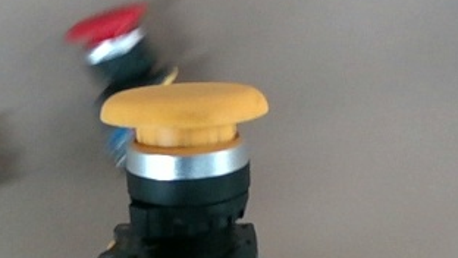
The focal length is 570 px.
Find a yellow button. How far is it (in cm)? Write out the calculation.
Position in the image: (181, 116)
Edges: (102, 115), (260, 115)
Span in pixels = 260 - 102 = 158 px
True span ≈ 4.0 cm
Depth = focal length * true span / span in pixels = 570 * 4.0 / 158 = 14.4 cm
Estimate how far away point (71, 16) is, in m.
0.305
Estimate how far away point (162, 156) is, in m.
0.132
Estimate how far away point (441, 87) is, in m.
0.313
